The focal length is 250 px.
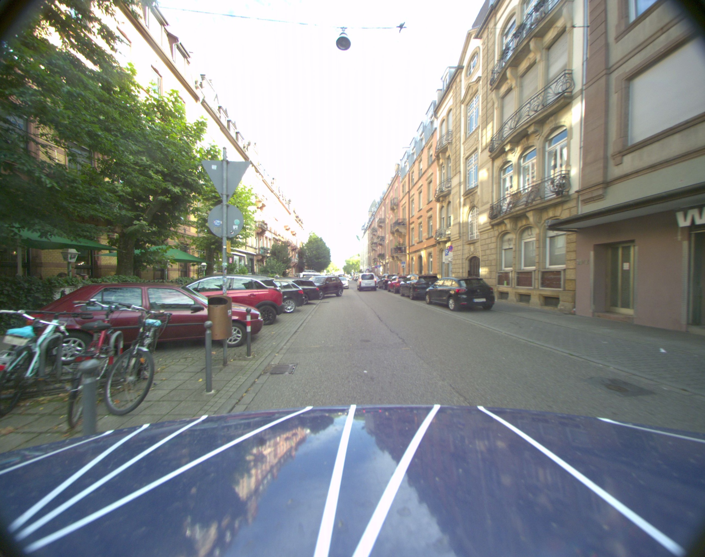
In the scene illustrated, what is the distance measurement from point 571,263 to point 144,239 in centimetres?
1670

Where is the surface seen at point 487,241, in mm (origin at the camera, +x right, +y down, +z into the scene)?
(7589, -2272, 14041)

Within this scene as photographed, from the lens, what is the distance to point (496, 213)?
13.1m

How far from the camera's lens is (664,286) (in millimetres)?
6256

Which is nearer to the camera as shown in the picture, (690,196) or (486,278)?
(690,196)

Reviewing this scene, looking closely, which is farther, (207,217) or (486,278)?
(486,278)

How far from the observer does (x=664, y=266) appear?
624 centimetres

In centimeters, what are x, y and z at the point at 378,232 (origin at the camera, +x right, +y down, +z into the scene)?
(556, -1088, 5527)

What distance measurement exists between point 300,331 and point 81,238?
540 cm

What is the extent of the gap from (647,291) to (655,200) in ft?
8.60

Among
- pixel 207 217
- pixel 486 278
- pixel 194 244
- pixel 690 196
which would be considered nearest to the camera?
pixel 207 217

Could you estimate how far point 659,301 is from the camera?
20.8ft

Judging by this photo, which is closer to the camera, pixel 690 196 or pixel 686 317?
pixel 690 196

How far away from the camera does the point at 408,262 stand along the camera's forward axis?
100ft

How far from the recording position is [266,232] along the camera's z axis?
117 ft

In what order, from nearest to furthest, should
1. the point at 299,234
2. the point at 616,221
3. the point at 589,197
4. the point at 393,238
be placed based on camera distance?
the point at 616,221 < the point at 589,197 < the point at 393,238 < the point at 299,234

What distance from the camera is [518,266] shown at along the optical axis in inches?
463

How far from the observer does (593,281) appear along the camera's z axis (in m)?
7.98

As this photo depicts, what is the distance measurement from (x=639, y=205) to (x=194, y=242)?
20661mm

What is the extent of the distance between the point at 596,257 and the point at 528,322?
9.70ft

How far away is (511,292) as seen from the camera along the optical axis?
1194 centimetres

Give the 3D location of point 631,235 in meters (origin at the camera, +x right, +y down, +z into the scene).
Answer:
(7.81, -1.29, 6.95)

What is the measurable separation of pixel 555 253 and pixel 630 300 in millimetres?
3156
